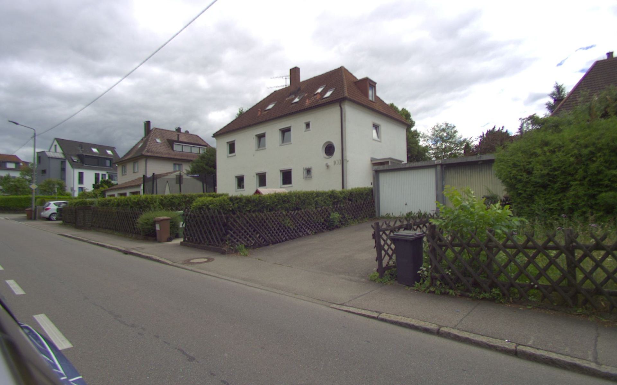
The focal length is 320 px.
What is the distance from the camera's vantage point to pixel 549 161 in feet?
25.1

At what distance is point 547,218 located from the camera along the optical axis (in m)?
7.28

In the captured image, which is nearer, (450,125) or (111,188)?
(111,188)

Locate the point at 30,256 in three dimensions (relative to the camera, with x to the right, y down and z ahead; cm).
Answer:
(-792, 183, 929)

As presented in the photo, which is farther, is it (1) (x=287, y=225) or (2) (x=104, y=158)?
(2) (x=104, y=158)

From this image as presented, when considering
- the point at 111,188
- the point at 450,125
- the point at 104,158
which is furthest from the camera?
the point at 104,158

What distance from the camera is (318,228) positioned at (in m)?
12.0

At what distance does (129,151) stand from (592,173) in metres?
46.3

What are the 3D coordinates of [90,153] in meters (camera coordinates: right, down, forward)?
(-44.58, -7.77, 66.97)

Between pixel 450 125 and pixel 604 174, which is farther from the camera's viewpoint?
pixel 450 125

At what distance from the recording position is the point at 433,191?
1388cm

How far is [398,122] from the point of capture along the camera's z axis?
78.2ft

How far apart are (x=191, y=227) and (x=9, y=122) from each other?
27.6 m

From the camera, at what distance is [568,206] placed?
23.8ft

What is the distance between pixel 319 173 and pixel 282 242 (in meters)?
9.76

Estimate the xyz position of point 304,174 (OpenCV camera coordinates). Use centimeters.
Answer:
(5, -110, 2063)

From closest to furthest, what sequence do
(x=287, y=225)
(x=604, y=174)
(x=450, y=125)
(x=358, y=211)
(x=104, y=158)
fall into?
(x=604, y=174)
(x=287, y=225)
(x=358, y=211)
(x=450, y=125)
(x=104, y=158)

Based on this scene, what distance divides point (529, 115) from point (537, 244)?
40.0 feet

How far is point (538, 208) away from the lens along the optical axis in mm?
7543

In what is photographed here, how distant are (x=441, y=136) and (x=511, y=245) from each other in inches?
2030

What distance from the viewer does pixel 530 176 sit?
7.84 metres

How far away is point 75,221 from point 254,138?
495 inches

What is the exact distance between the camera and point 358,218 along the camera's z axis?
14198 mm
